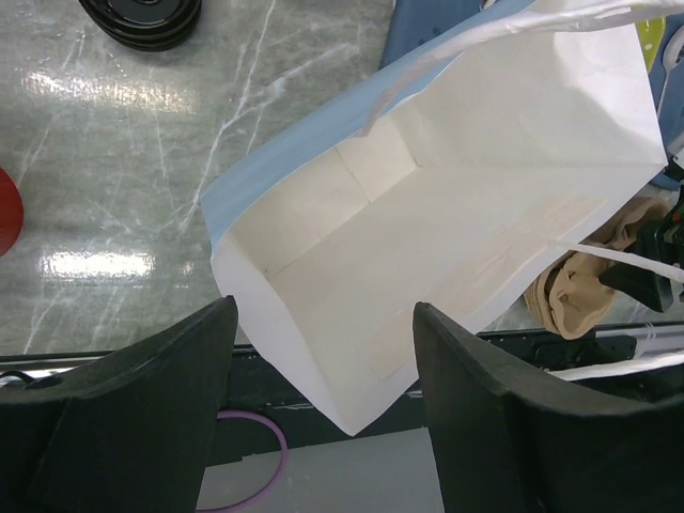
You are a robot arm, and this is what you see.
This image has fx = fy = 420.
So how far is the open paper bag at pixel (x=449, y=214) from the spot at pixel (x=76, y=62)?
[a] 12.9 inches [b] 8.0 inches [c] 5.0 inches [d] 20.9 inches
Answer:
[a] 12.9 inches
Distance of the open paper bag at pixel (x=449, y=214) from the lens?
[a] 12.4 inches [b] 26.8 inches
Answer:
[a] 12.4 inches
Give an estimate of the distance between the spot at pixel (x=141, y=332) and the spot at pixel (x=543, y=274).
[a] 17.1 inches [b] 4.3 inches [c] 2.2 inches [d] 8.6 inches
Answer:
[a] 17.1 inches
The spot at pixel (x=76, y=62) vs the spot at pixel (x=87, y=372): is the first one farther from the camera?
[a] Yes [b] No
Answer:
[a] Yes
